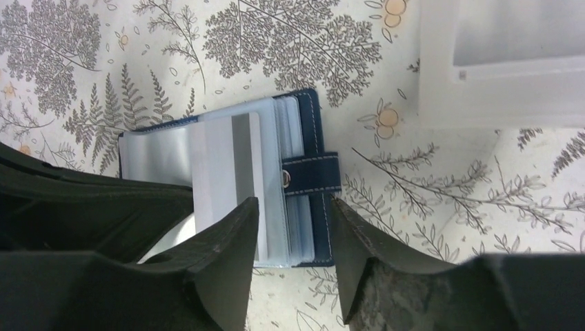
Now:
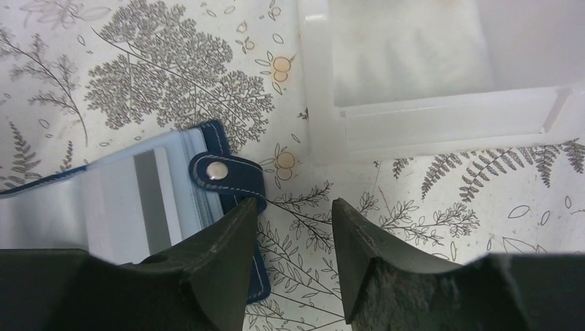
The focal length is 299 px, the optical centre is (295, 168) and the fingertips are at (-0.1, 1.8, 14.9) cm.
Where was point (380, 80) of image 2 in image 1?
[523, 23]
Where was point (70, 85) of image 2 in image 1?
[191, 35]
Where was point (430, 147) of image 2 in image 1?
[579, 119]
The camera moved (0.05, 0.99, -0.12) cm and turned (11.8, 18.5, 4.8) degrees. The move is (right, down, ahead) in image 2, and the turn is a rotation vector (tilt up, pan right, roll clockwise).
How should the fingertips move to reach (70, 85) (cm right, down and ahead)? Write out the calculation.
Match in image 1: (191, 35)
Lens distortion: small
With the camera's turn undone = (191, 35) rotated by (-11.8, -18.5, -4.8) degrees = (67, 100)
Disparity in y = 100 − 85 = 15 px
Pixels from centre = 100 − 168 = -68 px
Depth = (focal length × move down − pixels from centre × move ahead) / disparity = (299 × 0.99 − (-68) × (-0.12)) / 15 = (296.01 − 8.16) / 15 = 287.85 / 15 = 19.2 cm
Right of the camera ≈ -14.7 cm
Down from the camera ≈ -5.5 cm
From the fingertips = (right, down, depth) − fingertips = (-14.7, -5.5, 19.2) − (-0.1, 1.8, 14.9) = (-14.6, -7.3, 4.3) cm
Between the fingers? no
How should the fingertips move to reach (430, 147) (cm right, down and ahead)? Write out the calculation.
Match in image 1: (579, 119)
Lens distortion: small
With the camera's turn undone = (579, 119) rotated by (-11.8, -18.5, -4.8) degrees = (430, 170)
Disparity in y = 170 − 147 = 23 px
Pixels from centre = 170 − 168 = 2 px
Depth = (focal length × move down − pixels from centre × move ahead) / disparity = (299 × 0.99 − 2 × (-0.12)) / 23 = (296.01 − (-0.24)) / 23 = 296.25 / 23 = 12.9 cm
Right of the camera = (x − centre x) × depth / focal length = (430 − 295) × 12.9 / 299 = 5.8 cm
Down from the camera = (y − centre y) × depth / focal length = (147 − 168) × 12.9 / 299 = -0.9 cm
From the fingertips = (right, down, depth) − fingertips = (5.8, -0.9, 12.9) − (-0.1, 1.8, 14.9) = (5.9, -2.7, -2.0) cm
Between the fingers? no
